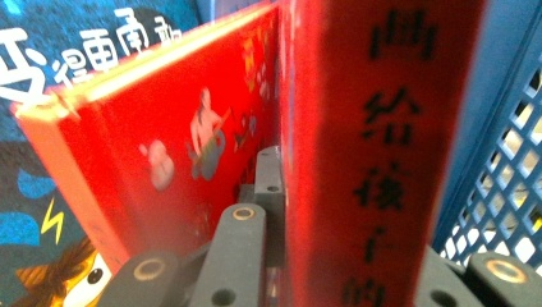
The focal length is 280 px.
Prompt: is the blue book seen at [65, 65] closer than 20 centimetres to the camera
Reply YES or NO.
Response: YES.

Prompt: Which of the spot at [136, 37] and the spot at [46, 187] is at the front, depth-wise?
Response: The spot at [46, 187].

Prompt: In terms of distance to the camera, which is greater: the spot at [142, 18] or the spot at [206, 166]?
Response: The spot at [142, 18].

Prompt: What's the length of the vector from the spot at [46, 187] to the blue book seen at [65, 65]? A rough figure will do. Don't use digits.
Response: Six centimetres.

